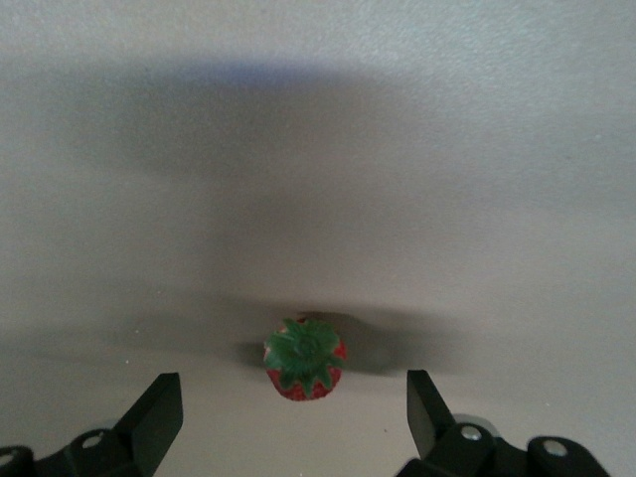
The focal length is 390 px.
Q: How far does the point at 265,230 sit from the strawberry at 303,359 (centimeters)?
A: Close to 4.8 cm.
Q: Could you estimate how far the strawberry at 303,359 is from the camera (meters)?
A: It's 0.139 m away.
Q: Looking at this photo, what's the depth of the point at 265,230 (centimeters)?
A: The depth is 13.8 cm.
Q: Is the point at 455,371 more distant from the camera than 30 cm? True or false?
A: False.
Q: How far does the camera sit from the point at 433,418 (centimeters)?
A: Depth: 11.5 cm.
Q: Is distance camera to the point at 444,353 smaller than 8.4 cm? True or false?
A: False.
